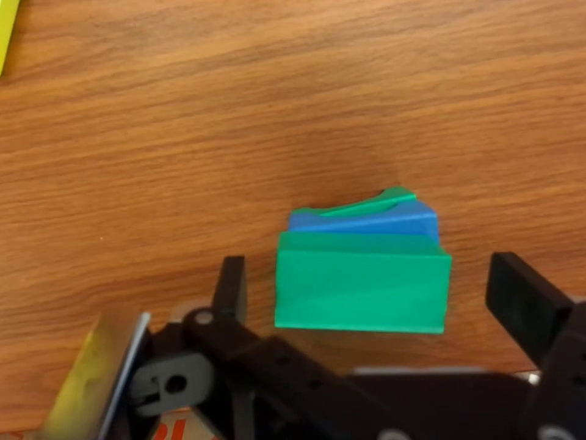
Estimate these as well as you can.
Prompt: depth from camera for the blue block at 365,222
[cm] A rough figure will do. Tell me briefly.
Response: The camera sees the blue block at 365,222 at a depth of 18 cm.

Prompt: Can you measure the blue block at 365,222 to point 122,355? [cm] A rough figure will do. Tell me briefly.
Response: The 3D distance between the blue block at 365,222 and point 122,355 comes to 11 cm.

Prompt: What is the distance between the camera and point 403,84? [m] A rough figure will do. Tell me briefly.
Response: In camera coordinates, point 403,84 has a depth of 0.22 m.

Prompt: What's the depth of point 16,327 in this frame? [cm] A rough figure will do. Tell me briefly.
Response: The range from the camera to point 16,327 is 26 cm.

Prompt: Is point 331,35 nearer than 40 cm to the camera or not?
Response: yep

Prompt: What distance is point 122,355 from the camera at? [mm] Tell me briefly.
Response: Looking through the camera, point 122,355 is about 97 mm away.

